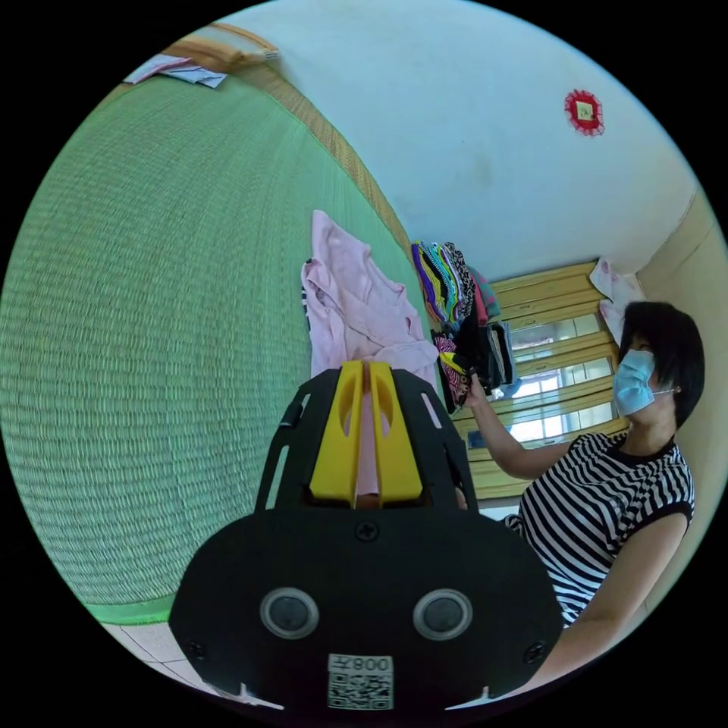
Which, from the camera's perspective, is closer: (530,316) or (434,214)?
(434,214)

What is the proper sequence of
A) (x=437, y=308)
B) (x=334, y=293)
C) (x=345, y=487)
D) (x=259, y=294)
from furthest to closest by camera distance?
(x=437, y=308)
(x=334, y=293)
(x=259, y=294)
(x=345, y=487)

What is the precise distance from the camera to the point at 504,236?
1136 millimetres

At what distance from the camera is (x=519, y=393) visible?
162.3cm

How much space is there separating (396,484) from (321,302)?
254mm

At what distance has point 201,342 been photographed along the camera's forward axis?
136 mm

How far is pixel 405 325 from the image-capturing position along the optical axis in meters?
0.623

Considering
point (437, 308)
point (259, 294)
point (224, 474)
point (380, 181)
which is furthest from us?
point (437, 308)

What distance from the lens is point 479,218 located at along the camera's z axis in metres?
0.996

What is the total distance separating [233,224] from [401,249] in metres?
0.873

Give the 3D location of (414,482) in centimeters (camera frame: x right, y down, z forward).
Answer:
(1.5, 3.7, 6.4)

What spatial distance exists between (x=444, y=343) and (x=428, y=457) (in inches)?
46.63

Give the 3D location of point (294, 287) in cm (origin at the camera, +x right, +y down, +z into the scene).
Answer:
(-9.3, -10.5, 24.7)

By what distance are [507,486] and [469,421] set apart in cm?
76.0

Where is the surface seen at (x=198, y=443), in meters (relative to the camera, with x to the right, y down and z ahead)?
(-0.123, 0.051, 0.120)

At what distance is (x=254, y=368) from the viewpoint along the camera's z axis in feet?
0.592

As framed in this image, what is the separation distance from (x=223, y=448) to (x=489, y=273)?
6.909 feet

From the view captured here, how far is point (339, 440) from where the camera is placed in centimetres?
7.8

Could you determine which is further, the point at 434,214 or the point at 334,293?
the point at 434,214

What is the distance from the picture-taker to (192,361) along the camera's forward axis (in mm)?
128

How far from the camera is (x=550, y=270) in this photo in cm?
142.2

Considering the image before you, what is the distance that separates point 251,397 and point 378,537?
16.6cm

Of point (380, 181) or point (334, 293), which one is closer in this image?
point (334, 293)
